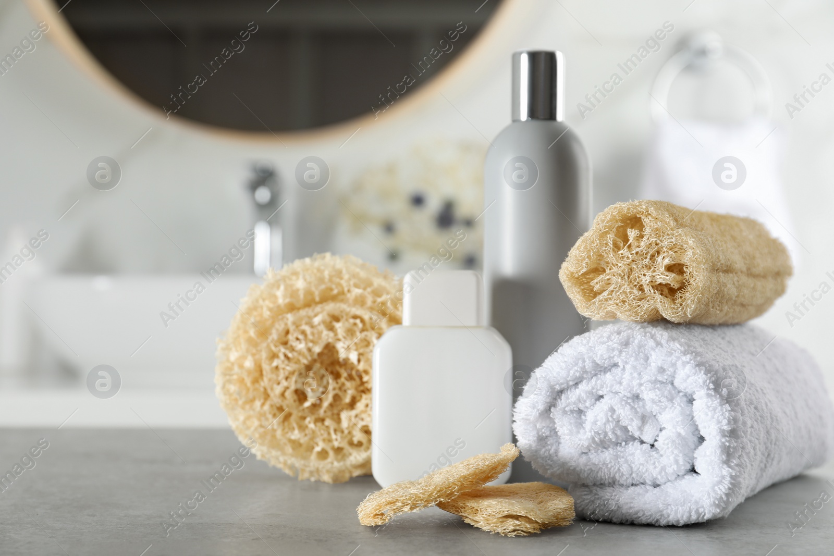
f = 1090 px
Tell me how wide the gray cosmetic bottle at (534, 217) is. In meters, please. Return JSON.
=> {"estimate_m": 0.047}
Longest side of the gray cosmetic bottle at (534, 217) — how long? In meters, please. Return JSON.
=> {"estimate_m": 0.192}
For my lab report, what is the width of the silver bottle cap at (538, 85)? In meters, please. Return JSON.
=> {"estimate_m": 0.024}
